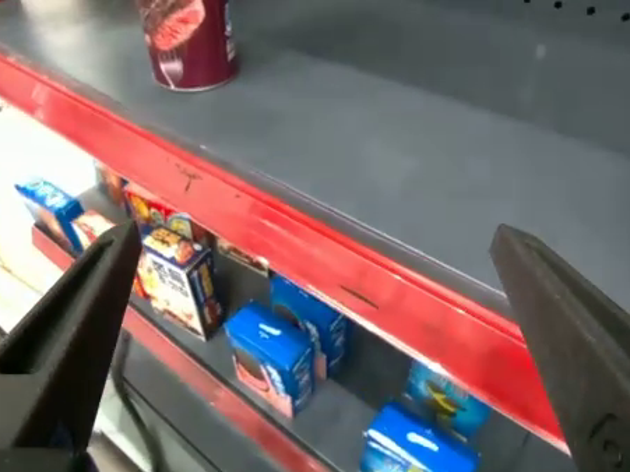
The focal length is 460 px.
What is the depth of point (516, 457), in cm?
49.9
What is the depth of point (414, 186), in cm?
25.6
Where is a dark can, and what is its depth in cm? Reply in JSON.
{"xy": [187, 28], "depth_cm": 31.0}
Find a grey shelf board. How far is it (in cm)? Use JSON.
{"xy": [436, 119], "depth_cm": 29.7}
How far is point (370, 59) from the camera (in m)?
0.35
